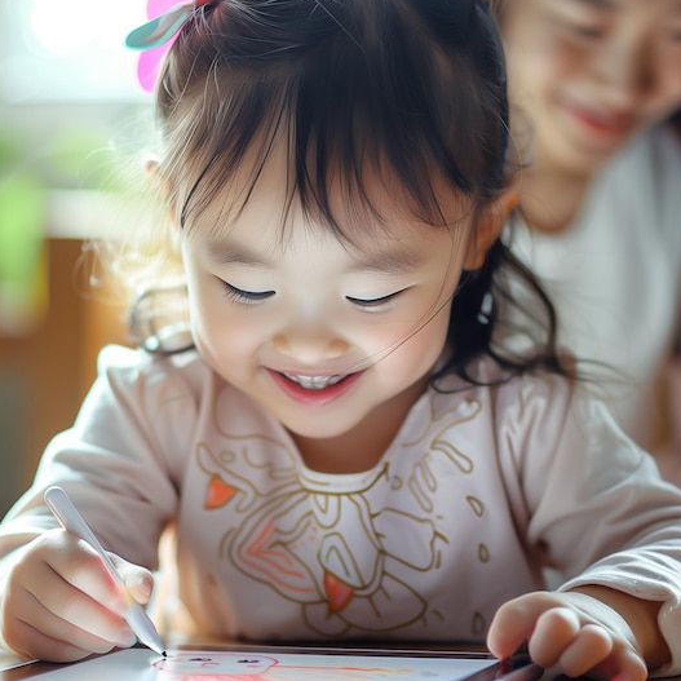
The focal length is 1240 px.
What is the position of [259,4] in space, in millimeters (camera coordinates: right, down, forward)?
(-48, -200, 739)

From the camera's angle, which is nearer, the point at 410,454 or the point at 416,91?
the point at 416,91

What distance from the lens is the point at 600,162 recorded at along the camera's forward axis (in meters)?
1.44

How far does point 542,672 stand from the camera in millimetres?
597

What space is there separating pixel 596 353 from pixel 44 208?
1093 mm

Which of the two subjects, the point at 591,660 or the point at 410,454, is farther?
the point at 410,454

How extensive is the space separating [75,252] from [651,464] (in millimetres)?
1085

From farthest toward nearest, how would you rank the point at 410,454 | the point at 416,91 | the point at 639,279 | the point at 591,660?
the point at 639,279 → the point at 410,454 → the point at 416,91 → the point at 591,660

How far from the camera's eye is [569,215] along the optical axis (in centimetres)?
146

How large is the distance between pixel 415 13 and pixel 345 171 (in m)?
0.12

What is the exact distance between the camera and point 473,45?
2.48ft

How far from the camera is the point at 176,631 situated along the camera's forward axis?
94cm

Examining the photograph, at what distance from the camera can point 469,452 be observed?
835 millimetres

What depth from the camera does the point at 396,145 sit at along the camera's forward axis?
0.69m

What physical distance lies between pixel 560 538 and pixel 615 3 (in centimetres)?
72

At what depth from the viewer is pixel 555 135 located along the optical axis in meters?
1.38

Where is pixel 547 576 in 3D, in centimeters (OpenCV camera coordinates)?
(16, 18, 97)

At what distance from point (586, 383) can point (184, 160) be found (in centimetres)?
32

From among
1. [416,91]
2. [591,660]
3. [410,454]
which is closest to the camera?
[591,660]

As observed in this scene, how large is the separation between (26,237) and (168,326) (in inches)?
56.3

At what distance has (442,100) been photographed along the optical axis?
0.72m

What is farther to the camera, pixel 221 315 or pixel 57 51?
pixel 57 51

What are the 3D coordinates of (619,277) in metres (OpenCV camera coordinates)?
(0.33, -0.07, 1.46)
